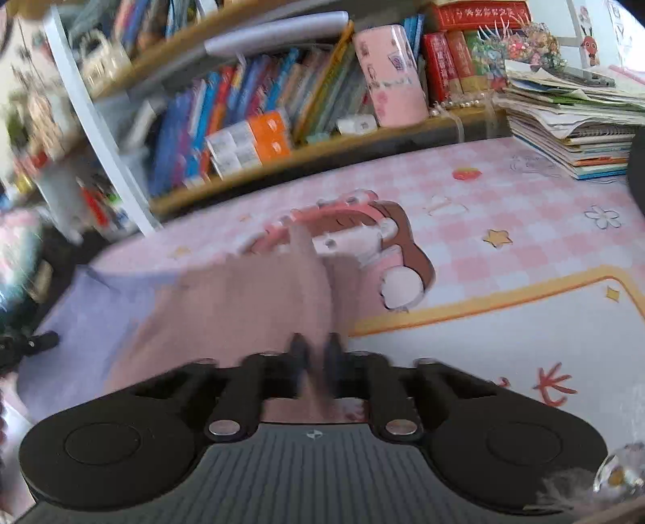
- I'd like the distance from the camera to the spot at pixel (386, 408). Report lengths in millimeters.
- 63 millimetres
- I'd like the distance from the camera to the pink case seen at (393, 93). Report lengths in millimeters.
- 382 millimetres
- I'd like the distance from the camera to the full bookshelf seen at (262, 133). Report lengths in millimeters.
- 472 millimetres
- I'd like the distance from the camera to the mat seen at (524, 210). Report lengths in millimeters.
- 231 millimetres
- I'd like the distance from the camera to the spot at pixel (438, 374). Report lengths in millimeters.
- 77 millimetres
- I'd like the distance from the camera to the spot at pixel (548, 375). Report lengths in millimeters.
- 119 millimetres
